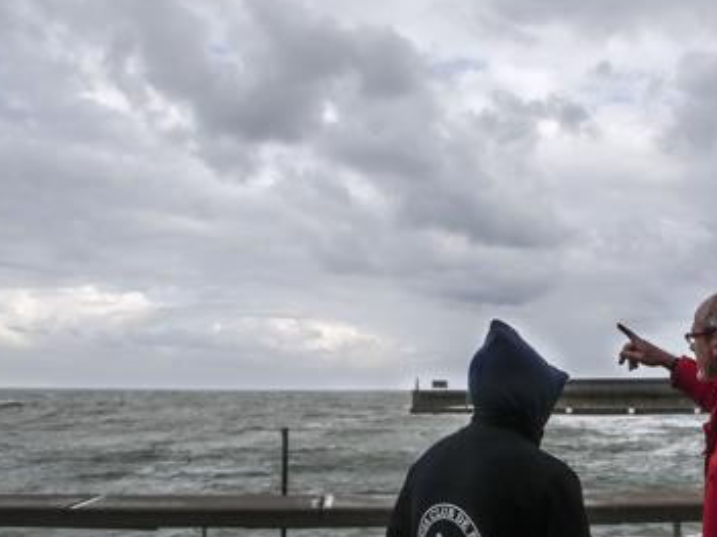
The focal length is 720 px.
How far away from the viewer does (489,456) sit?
198cm

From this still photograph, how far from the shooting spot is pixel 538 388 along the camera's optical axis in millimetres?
2087

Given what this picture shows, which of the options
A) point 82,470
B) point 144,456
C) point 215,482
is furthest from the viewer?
point 144,456

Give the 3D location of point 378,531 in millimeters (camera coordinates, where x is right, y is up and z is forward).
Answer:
(276, -3480, 9402)

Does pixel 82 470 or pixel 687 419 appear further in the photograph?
pixel 687 419

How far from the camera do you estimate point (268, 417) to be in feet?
195

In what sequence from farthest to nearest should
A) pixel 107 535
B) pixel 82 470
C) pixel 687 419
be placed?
pixel 687 419, pixel 82 470, pixel 107 535

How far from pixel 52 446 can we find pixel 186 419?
85.7ft

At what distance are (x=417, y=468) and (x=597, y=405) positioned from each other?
77.3 metres

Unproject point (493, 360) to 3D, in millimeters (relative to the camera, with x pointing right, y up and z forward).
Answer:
(406, -278, 2139)

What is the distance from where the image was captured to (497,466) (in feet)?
6.41

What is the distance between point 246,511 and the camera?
6030 millimetres

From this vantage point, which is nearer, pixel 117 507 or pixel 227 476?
pixel 117 507

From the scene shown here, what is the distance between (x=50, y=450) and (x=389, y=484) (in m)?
15.6

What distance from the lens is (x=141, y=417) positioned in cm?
5536

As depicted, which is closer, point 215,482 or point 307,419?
point 215,482

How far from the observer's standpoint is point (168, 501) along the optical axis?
20.9ft

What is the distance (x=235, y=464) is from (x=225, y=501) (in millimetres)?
15523

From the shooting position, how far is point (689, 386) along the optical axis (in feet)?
9.57

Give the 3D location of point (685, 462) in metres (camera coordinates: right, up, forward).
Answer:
(9.59, -5.71, 20.38)

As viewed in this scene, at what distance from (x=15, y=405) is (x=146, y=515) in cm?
8497

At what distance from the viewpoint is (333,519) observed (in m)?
6.03

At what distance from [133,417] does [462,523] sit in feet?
186
